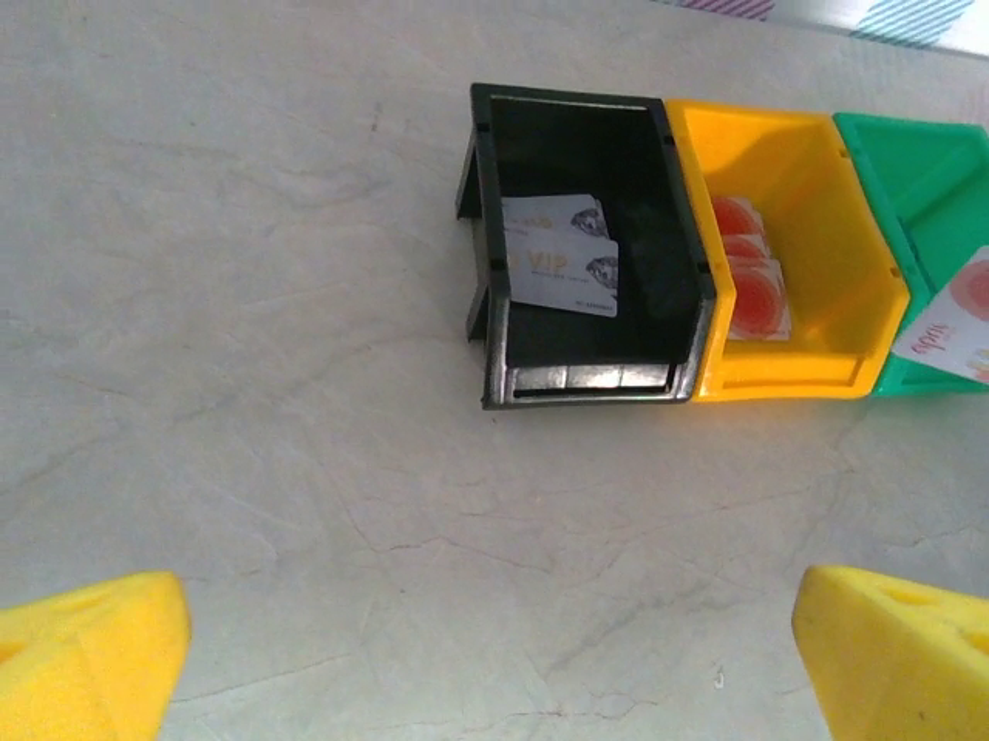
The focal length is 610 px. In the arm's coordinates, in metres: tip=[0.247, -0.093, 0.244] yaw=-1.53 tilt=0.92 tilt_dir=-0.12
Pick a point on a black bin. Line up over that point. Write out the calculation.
Black bin: at (541, 142)
Where the gripper would land: (391, 646)
Gap right in the image ≈ 0.071 m
Gap up in the image ≈ 0.284 m
Image right, in the arm's axes = (cos(yaw), sin(yaw)) = (cos(-1.53), sin(-1.53)) = (0.041, -0.999)
Image up, in the arm's axes = (-sin(yaw), cos(yaw)) = (0.999, 0.041)
Move = gap right · image right + gap up · image up = 0.071 · (0.041, -0.999) + 0.284 · (0.999, 0.041) = (0.287, -0.059) m
Target = tip + move = (0.247, -0.093) + (0.287, -0.059) = (0.534, -0.152) m
Distance to move = √(0.287² + (-0.059)²) = 0.293 m
Lined up to begin with (within 0.02 m)? 0.293 ≥ 0.02, so no
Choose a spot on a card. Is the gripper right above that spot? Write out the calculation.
Card: at (564, 270)
Where the gripper would land: (391, 646)
Gap right in the image ≈ 0.096 m
Gap up in the image ≈ 0.220 m
Image right, in the arm's axes = (cos(yaw), sin(yaw)) = (cos(-1.53), sin(-1.53)) = (0.041, -0.999)
Image up, in the arm's axes = (-sin(yaw), cos(yaw)) = (0.999, 0.041)
Move = gap right · image right + gap up · image up = 0.096 · (0.041, -0.999) + 0.220 · (0.999, 0.041) = (0.224, -0.087) m
Target = tip + move = (0.247, -0.093) + (0.224, -0.087) = (0.471, -0.180) m
Distance to move = √(0.224² + (-0.087)²) = 0.240 m
Lined up (within 0.02 m)? 0.240 ≥ 0.02, so no
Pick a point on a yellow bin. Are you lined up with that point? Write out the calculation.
Yellow bin: at (784, 161)
Where the gripper would land: (391, 646)
Gap right in the image ≈ 0.245 m
Gap up in the image ≈ 0.302 m
Image right, in the arm's axes = (cos(yaw), sin(yaw)) = (cos(-1.53), sin(-1.53)) = (0.041, -0.999)
Image up, in the arm's axes = (-sin(yaw), cos(yaw)) = (0.999, 0.041)
Move = gap right · image right + gap up · image up = 0.245 · (0.041, -0.999) + 0.302 · (0.999, 0.041) = (0.312, -0.232) m
Target = tip + move = (0.247, -0.093) + (0.312, -0.232) = (0.559, -0.325) m
Distance to move = √(0.312² + (-0.232)²) = 0.389 m
Lined up (within 0.02 m)? 0.389 ≥ 0.02, so no
